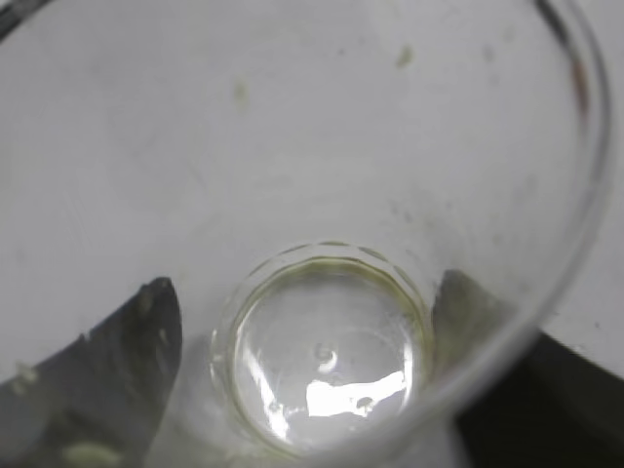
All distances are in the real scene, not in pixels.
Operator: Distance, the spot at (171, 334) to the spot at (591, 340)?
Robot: 10.0cm.
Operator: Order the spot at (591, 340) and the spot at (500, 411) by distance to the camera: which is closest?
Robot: The spot at (500, 411).
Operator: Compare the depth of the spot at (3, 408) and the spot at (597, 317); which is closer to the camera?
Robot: The spot at (3, 408).
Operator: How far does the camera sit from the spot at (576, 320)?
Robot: 11.9cm.
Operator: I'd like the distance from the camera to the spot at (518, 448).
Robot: 8.2cm.
